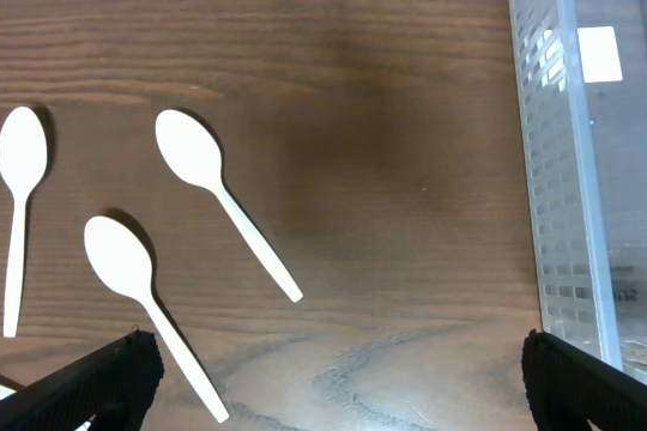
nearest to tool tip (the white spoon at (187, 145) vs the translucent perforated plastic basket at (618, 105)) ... white spoon
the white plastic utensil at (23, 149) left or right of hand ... left
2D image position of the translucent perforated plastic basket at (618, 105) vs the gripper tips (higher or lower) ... higher
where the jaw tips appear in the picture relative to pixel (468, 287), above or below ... below
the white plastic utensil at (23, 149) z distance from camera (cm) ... 29.5
